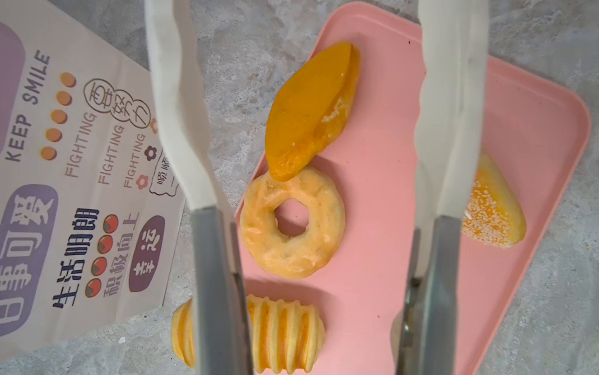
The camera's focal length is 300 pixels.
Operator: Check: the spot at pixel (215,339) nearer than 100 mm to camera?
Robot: Yes.
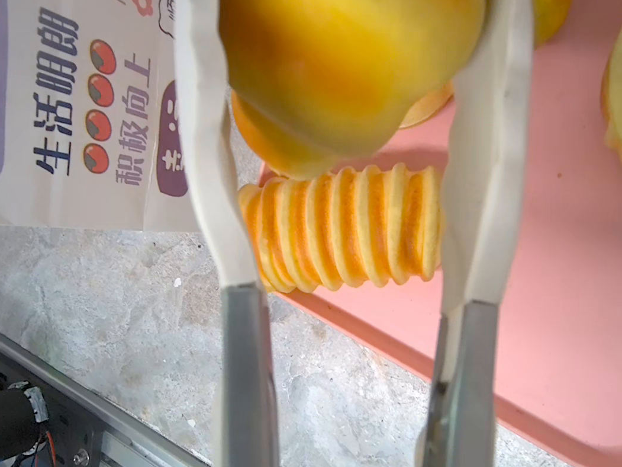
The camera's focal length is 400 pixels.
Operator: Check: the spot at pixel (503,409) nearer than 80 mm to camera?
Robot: No.
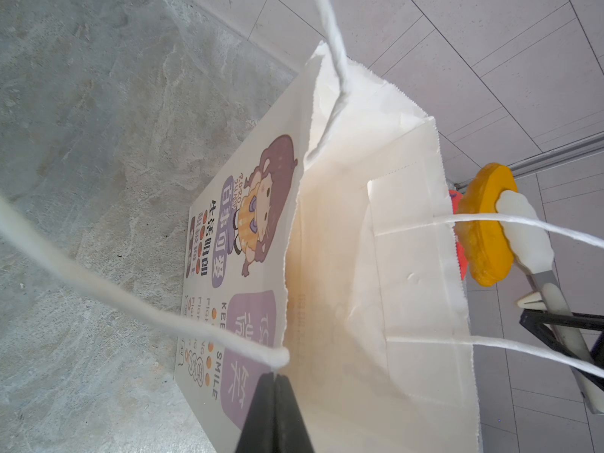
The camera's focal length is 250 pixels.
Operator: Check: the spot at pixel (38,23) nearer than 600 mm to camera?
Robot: Yes.
